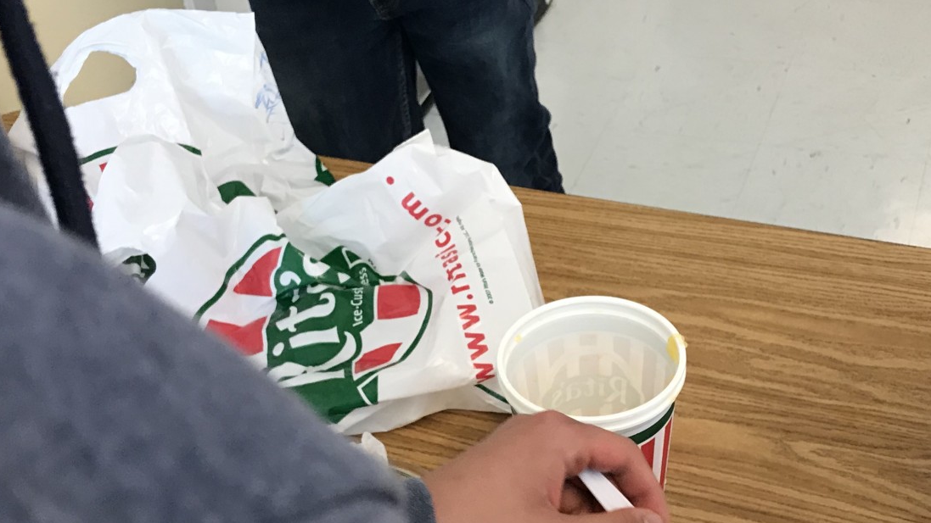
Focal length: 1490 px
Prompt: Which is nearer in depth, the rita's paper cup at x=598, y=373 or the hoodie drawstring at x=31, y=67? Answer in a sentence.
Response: When the rita's paper cup at x=598, y=373 and the hoodie drawstring at x=31, y=67 are compared by distance to the camera, the closer is the hoodie drawstring.

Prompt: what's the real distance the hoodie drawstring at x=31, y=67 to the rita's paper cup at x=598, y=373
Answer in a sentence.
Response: The distance from the hoodie drawstring at x=31, y=67 to the rita's paper cup at x=598, y=373 is 51.5 cm.

